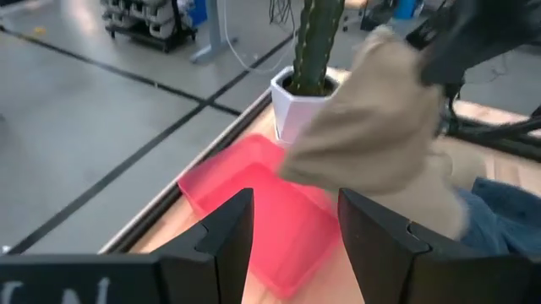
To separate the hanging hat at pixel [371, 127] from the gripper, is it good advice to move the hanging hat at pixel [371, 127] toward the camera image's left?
no
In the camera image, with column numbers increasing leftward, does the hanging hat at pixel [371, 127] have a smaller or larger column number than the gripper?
smaller
